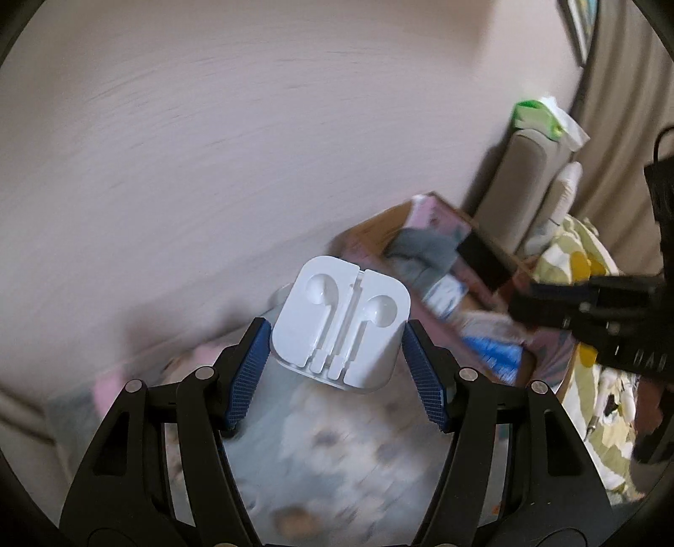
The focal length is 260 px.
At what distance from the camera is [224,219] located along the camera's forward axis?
18.7 centimetres

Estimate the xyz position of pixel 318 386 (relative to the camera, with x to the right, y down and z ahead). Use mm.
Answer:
(-22, 132, 276)

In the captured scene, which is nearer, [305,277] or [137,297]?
[305,277]

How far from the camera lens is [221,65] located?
0.10 metres

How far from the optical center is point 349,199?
261mm

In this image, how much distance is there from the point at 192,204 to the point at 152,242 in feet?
0.14

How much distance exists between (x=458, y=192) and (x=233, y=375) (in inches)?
18.01

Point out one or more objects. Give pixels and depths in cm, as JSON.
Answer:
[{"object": "floral cloth", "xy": [319, 454], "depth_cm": 22.8}, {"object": "white earphone case", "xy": [341, 322], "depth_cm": 11.9}]

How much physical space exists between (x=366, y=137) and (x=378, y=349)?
189mm

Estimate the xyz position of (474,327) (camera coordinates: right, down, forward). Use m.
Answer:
(0.179, 0.074, 0.297)

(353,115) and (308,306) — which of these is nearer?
(308,306)

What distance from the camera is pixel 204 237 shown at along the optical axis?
7.30 inches

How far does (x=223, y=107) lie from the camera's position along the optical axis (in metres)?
0.12

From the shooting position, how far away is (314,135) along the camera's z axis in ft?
0.60

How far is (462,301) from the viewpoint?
35.6 cm

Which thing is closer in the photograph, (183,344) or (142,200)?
(142,200)

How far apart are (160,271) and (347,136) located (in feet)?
0.64

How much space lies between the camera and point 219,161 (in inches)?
5.96
